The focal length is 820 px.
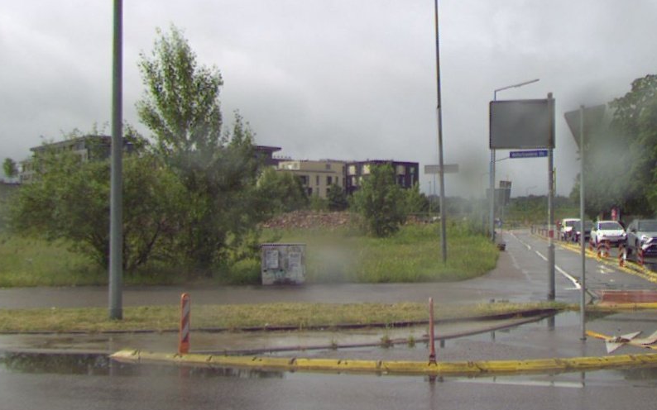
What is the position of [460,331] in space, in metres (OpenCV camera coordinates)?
(1.95, 1.81, 12.08)

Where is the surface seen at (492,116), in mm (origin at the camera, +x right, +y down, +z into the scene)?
(3812, -1985, 19013)

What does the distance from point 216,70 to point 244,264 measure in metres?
6.35

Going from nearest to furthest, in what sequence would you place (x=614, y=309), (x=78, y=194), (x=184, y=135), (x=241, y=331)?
1. (x=241, y=331)
2. (x=614, y=309)
3. (x=78, y=194)
4. (x=184, y=135)

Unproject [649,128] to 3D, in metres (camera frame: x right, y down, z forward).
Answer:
(26.56, -6.08, 67.37)

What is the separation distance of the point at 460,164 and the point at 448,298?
703cm

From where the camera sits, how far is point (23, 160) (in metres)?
21.4

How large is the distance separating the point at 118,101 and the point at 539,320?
26.6 feet

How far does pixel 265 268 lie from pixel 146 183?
12.4ft

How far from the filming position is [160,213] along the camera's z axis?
22135 mm

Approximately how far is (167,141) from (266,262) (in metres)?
4.08

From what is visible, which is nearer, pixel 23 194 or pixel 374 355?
pixel 374 355

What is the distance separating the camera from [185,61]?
831 inches

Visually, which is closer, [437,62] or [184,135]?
[184,135]

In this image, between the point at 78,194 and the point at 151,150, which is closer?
the point at 78,194

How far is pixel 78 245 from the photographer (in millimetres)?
22161

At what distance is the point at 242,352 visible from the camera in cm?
1039

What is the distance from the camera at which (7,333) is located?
11955mm

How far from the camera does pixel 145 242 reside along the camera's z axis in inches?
861

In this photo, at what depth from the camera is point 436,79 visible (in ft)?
78.3

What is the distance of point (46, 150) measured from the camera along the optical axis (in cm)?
2140

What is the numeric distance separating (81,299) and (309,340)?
27.3 ft

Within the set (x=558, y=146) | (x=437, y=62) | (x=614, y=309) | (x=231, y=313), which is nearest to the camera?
(x=231, y=313)
